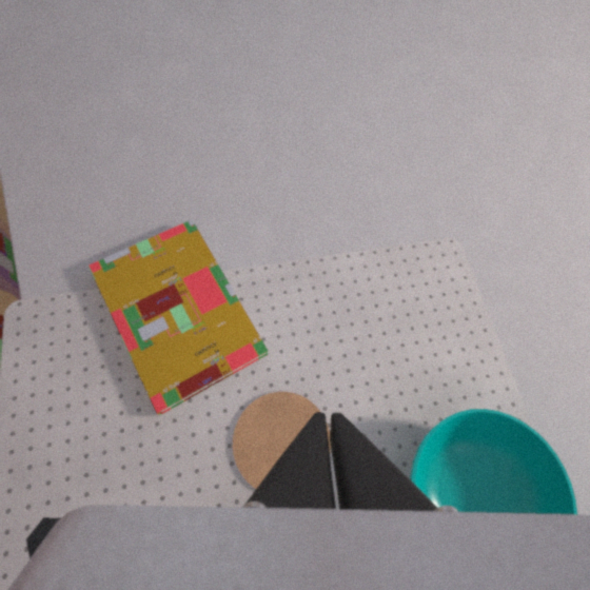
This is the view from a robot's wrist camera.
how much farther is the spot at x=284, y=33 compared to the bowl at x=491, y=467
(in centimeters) 21.6 cm.
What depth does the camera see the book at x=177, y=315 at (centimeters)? 41.0 cm.
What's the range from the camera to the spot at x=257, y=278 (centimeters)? 45.0 cm.
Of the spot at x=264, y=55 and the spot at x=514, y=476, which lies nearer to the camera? The spot at x=514, y=476.
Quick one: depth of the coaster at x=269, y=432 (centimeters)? 38.6 cm.
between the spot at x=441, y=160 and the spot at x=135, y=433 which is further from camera The spot at x=441, y=160.
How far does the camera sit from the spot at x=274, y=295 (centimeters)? 44.4 cm.
